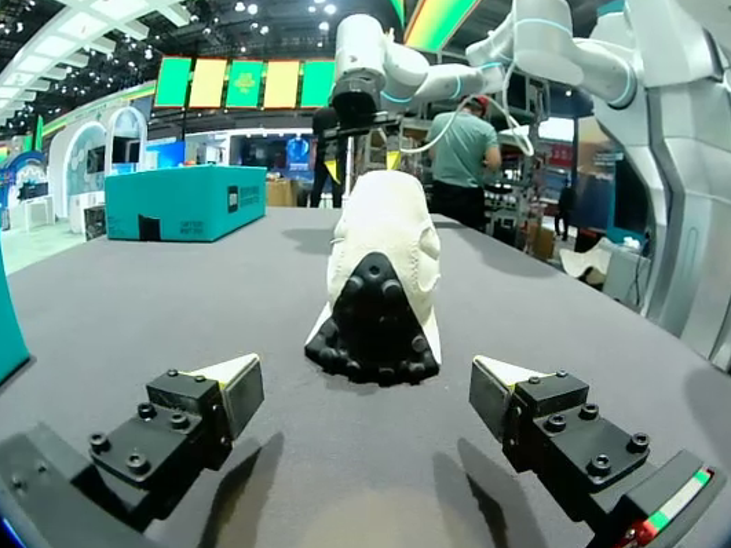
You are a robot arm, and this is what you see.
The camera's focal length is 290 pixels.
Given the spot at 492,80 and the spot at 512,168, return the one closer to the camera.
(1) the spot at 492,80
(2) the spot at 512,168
(1) the spot at 492,80
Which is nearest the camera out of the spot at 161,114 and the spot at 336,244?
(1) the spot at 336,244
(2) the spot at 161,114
(1) the spot at 336,244
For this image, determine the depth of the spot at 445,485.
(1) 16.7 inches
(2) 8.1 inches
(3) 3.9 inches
(3) 3.9 inches
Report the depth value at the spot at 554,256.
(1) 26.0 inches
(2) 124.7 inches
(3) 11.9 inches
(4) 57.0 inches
(2) 124.7 inches
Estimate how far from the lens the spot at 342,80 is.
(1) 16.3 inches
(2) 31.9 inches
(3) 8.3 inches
(1) 16.3 inches
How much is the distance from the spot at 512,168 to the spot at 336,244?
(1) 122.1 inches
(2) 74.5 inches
(1) 122.1 inches
